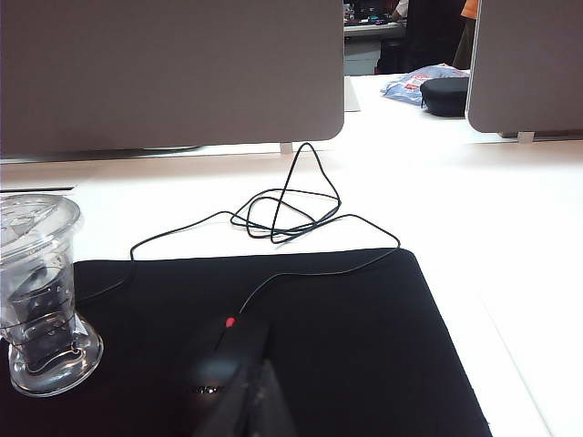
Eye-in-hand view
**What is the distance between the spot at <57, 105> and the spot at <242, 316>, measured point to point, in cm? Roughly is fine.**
60cm

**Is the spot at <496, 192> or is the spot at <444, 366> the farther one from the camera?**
The spot at <496, 192>

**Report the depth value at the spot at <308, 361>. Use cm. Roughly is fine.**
30cm

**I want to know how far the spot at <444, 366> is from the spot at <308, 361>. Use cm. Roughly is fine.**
10cm

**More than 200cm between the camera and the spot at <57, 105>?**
Nope

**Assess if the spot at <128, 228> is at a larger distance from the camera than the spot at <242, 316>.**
Yep

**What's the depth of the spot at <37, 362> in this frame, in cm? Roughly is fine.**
28cm

